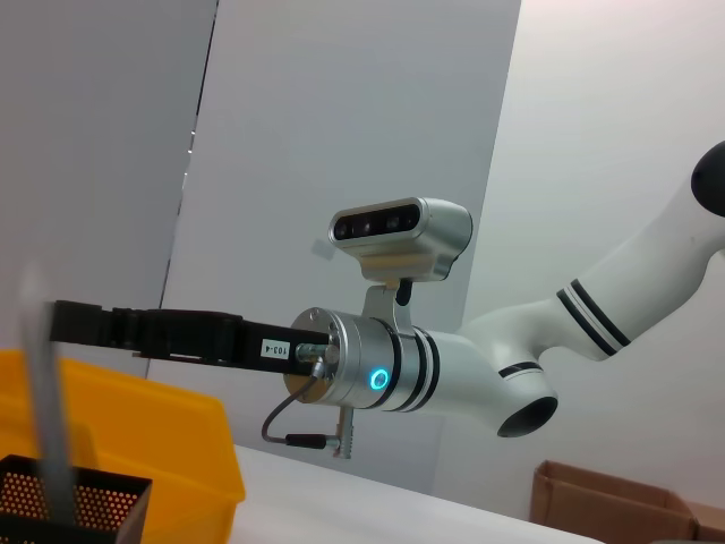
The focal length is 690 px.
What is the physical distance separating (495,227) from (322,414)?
1.859 meters

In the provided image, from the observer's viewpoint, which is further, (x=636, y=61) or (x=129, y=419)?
(x=636, y=61)

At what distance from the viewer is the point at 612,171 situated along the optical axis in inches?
103.72

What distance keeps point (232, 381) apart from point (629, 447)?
7.626 ft

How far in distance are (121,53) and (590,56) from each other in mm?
2293

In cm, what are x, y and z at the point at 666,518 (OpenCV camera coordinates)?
(105.3, 82.2, 235.5)

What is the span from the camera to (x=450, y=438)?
281.1 centimetres

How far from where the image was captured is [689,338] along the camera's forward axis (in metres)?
2.788

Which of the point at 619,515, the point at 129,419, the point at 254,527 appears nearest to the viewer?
the point at 129,419

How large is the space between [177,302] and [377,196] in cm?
30.3

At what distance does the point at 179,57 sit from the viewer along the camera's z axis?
86.3 cm

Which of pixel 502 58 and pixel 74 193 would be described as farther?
pixel 502 58

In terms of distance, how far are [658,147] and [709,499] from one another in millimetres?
1402

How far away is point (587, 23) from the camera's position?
104.18 inches

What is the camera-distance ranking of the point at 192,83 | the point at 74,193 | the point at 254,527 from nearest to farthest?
the point at 254,527 → the point at 74,193 → the point at 192,83

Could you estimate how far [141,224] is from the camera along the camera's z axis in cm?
84.1

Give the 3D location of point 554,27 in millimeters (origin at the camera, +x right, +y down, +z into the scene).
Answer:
(759, -945, 2651)

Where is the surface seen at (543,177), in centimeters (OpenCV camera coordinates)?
(71.8, -37.5, 264.5)

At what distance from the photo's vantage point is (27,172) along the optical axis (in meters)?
0.640

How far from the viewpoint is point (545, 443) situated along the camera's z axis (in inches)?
110.32

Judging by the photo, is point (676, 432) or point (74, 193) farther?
point (676, 432)

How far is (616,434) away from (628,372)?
0.837ft

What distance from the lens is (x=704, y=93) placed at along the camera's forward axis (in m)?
2.629
